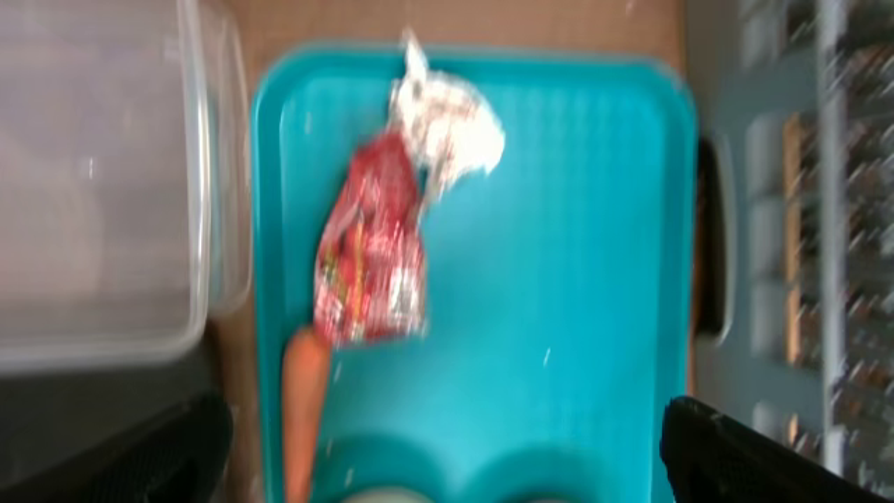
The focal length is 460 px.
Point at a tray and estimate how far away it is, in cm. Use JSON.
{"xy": [497, 411], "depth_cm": 33.3}
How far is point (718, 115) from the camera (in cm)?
31.4
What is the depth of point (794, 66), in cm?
26.0
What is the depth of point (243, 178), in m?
0.287
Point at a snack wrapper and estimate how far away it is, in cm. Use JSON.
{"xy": [370, 256], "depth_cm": 28.9}
